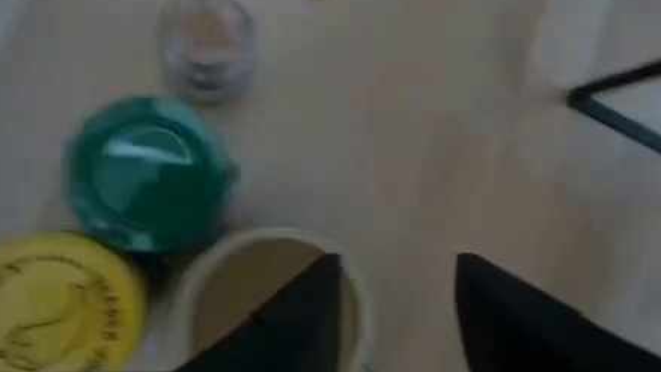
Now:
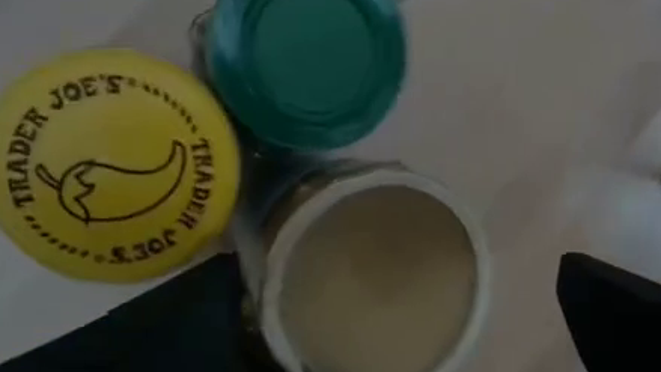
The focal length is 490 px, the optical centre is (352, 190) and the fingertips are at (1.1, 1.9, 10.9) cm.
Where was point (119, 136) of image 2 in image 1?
[33, 301]
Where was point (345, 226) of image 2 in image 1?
[229, 288]
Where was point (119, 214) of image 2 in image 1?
[56, 354]
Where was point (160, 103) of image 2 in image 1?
[53, 264]
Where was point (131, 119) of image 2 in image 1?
[37, 285]
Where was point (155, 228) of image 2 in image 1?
[87, 351]
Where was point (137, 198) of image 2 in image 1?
[65, 337]
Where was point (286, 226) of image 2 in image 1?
[177, 309]
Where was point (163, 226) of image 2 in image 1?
[92, 347]
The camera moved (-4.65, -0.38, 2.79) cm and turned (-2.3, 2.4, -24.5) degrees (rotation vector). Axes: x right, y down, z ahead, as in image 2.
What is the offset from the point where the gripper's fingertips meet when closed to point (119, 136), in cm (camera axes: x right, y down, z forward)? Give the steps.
Match in image 1: (33, 301)
Lens distortion: small
Corrected for the turn = (33, 301) rotated by (2.3, -2.4, 24.5) degrees = (-10, 134)
Parallax in x = -10 − 119 = -129 px
Pixels from centre = -10 − 352 = -362 px
Depth = (focal length × move right − pixels from centre × move ahead) ÷ parallax = (490 × (-4.65) − (-362) × 2.79) ÷ (-129) = (-2278.5 − (-1009.98)) ÷ (-129) = -1268.52 ÷ (-129) = 9.8 cm
Right of the camera = (x − centre x) × depth ÷ focal length = (119 − 352) × 9.8 ÷ 490 = -4.7 cm
Down from the camera = (y − centre y) × depth ÷ focal length = (136 − 190) × 9.8 ÷ 490 = -1.1 cm
Offset = (right, down, depth) − fingertips = (-4.7, -1.1, 9.8) − (1.1, 1.9, 10.9) = (-5.8, -3.0, -1.1) cm
Between the fingers? no
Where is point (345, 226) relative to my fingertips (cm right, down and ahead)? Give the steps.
Match in image 1: (229, 288)
Lens distortion: small
Corrected for the turn = (229, 288) rotated by (2.3, -2.4, 24.5) degrees = (182, 205)
Parallax in x = 182 − 345 = -163 px
Pixels from centre = 182 − 352 = -170 px
Depth = (focal length × move right − pixels from centre × move ahead) ÷ parallax = (490 × (-4.65) − (-170) × 2.79) ÷ (-163) = (-2278.5 − (-474.3)) ÷ (-163) = -1804.2 ÷ (-163) = 11.1 cm
Right of the camera = (x − centre x) × depth ÷ focal length = (345 − 352) × 11.1 ÷ 490 = -0.2 cm
Down from the camera = (y − centre y) × depth ÷ focal length = (226 − 190) × 11.1 ÷ 490 = 0.8 cm
Offset = (right, down, depth) − fingertips = (-0.2, 0.8, 11.1) − (1.1, 1.9, 10.9) = (-1.3, -1.1, 0.2) cm
Between the fingers? maybe
